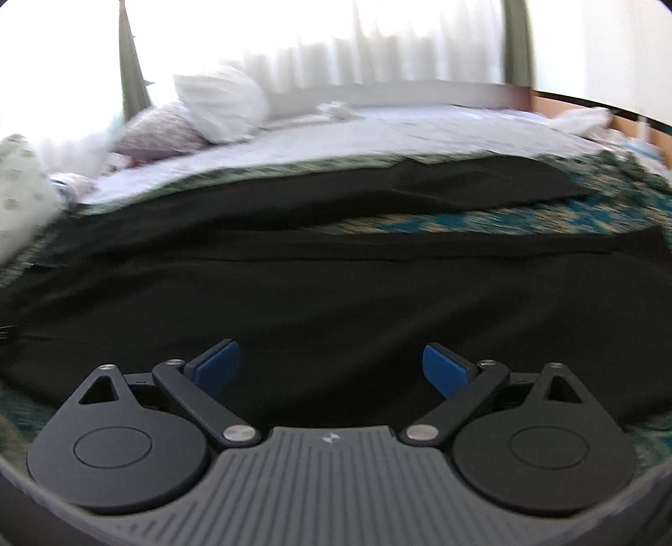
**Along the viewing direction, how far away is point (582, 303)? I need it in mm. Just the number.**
186

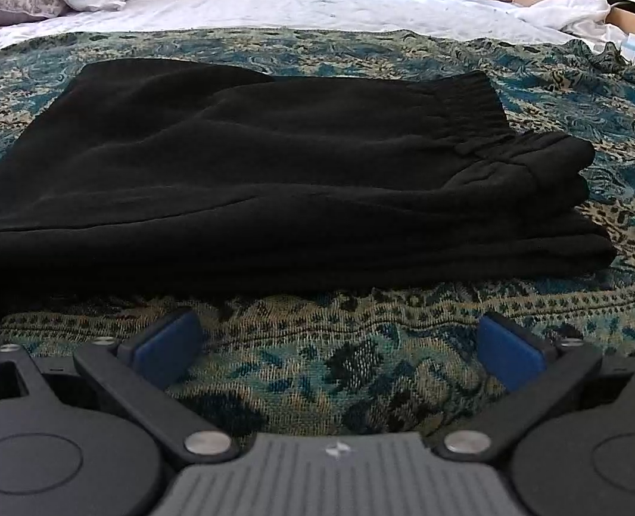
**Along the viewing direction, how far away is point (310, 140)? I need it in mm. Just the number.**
232

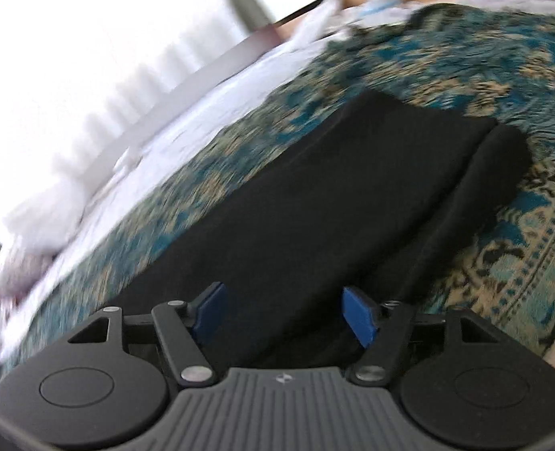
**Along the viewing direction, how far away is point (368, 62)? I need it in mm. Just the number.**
391

